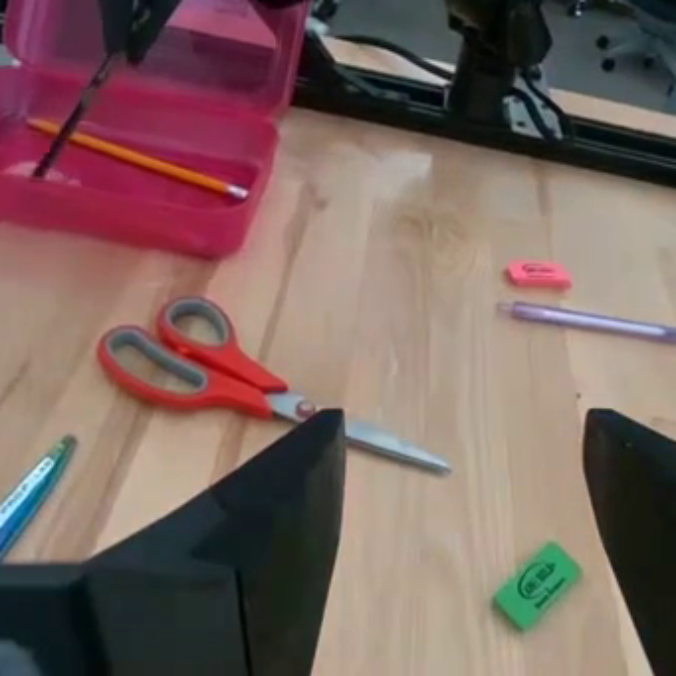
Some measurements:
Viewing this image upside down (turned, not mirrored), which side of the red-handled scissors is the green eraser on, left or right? left
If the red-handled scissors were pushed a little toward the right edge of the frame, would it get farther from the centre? no
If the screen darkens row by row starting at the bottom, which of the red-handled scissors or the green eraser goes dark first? the green eraser
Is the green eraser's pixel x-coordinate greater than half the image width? yes
